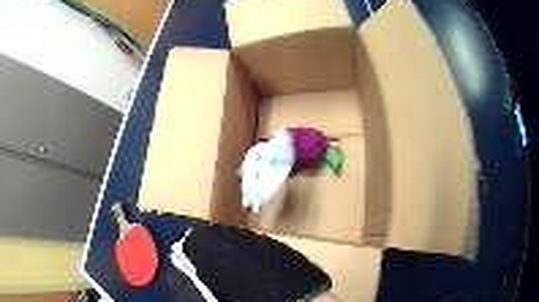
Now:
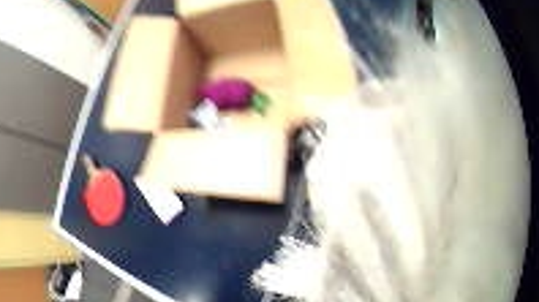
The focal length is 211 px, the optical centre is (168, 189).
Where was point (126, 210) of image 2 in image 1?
[159, 274]
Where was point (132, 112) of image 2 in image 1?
[172, 188]
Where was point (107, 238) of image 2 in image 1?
[139, 301]
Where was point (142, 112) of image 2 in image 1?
[187, 190]
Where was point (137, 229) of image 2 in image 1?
[171, 297]
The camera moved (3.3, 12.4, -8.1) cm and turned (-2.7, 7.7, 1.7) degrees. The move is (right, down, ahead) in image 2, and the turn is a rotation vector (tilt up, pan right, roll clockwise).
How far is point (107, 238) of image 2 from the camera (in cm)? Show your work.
In image 1: (139, 301)
Lens distortion: too large to triangulate
Estimated depth ≈ 59.6 cm
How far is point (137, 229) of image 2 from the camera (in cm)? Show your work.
In image 1: (171, 297)
Lens distortion: too large to triangulate
Estimated depth ≈ 54.7 cm
